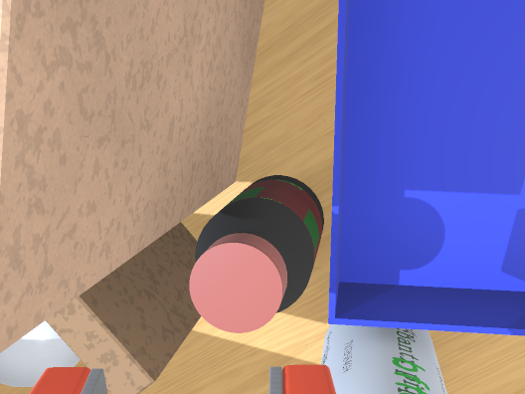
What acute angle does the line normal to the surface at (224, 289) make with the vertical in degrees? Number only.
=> 0
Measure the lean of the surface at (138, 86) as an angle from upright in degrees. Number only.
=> 0
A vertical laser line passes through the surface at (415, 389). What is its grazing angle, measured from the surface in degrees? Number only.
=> 0
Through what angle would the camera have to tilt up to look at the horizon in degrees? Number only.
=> 76
